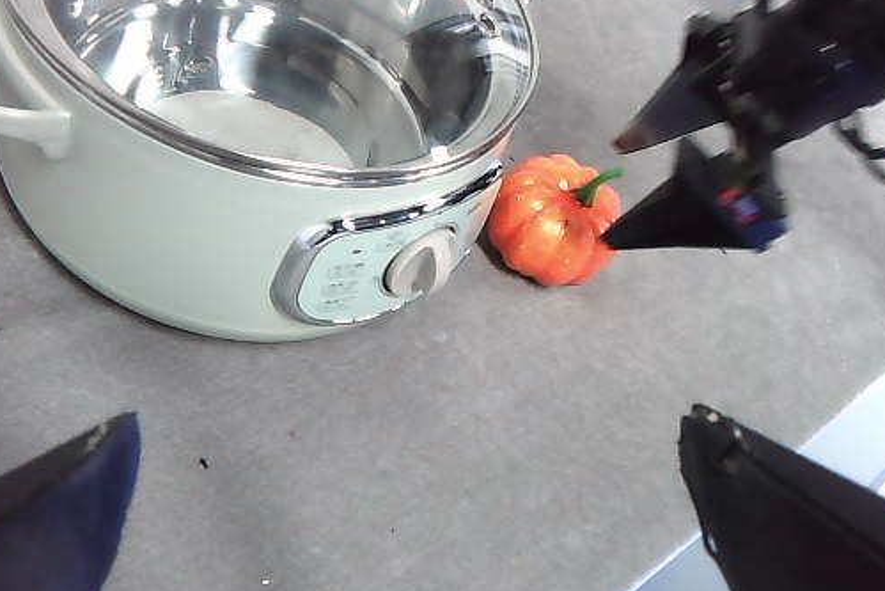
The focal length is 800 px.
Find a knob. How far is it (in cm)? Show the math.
Location: (422, 267)
Endpoints: (388, 290), (457, 244)
Size in pixels = √((457 − 388)² + (290 − 244)²) = 83 px
Physical size ≈ 3.9 cm
Distance from the camera = focal length × physical size / size in pixels = 800 × 3.9 / 83 = 37.6 cm
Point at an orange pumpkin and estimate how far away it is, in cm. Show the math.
Location: (556, 208)
Endpoints: (539, 281), (574, 160)
Size in pixels = √((574 − 539)² + (281 − 160)²) = 126 px
Physical size ≈ 7.7 cm
Distance from the camera = focal length × physical size / size in pixels = 800 × 7.7 / 126 = 48.9 cm
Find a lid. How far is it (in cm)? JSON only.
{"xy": [291, 57], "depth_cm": 48.6}
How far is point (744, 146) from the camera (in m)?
0.39
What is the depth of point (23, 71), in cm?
30.7
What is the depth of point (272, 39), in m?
0.48
